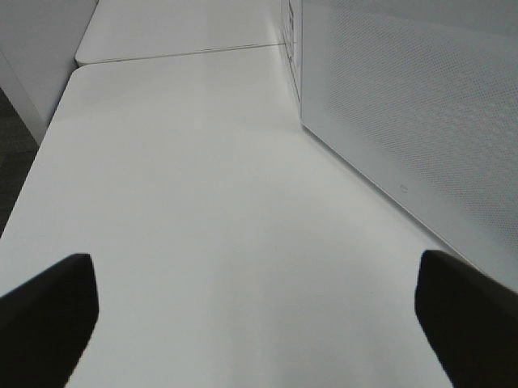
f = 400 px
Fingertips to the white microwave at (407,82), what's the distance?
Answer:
approximately 27.7 centimeters
